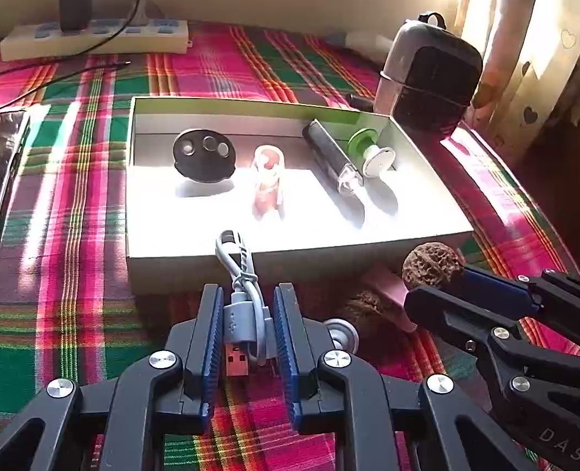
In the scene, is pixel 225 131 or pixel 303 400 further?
pixel 225 131

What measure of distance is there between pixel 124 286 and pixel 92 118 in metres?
0.170

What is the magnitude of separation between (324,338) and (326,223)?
15.5cm

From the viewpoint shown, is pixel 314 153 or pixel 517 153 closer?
pixel 314 153

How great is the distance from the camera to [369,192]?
0.282 meters

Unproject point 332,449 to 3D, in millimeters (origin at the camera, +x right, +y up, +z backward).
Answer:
(25, -111, -148)

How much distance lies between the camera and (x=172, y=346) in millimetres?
86

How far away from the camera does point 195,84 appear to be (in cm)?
31.5

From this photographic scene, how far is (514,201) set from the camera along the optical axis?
377 mm

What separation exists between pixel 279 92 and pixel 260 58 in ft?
0.342

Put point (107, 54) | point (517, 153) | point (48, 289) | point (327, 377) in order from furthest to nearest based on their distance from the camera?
point (517, 153), point (107, 54), point (48, 289), point (327, 377)

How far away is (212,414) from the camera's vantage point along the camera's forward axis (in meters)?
0.075

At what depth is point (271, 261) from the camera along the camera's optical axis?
17.6 cm

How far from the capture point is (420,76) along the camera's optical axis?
31.2 cm

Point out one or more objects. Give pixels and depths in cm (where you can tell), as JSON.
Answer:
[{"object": "green-and-white spool", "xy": [371, 151], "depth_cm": 27.8}, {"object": "pink figurine", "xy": [268, 182], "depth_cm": 23.0}, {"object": "dark bottle", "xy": [330, 157], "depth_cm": 25.8}, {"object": "coiled grey USB cable", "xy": [245, 308]}, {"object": "shallow white tray", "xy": [160, 253], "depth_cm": 14.7}, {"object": "black disc", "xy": [204, 155], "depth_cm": 22.5}]

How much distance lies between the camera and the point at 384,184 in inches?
11.64

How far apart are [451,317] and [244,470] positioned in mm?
115

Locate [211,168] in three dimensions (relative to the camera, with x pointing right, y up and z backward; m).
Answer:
(-0.055, 0.046, -0.228)
